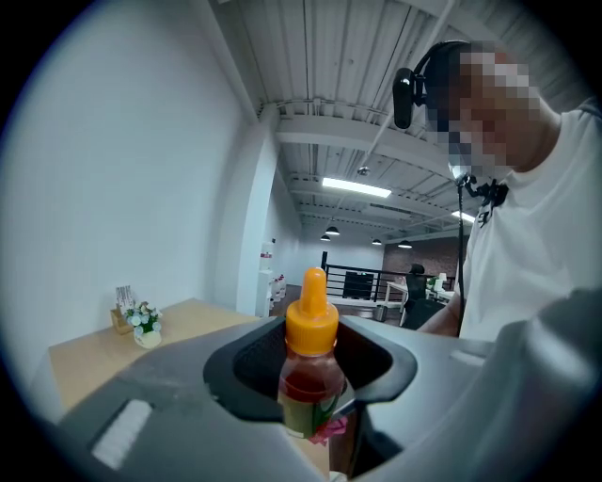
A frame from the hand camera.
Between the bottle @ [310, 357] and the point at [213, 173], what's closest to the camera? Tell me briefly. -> The bottle @ [310, 357], by the look of it.
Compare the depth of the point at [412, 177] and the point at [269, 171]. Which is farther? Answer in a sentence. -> The point at [412, 177] sits farther back.
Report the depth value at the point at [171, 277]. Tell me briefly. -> About 0.72 m from the camera.
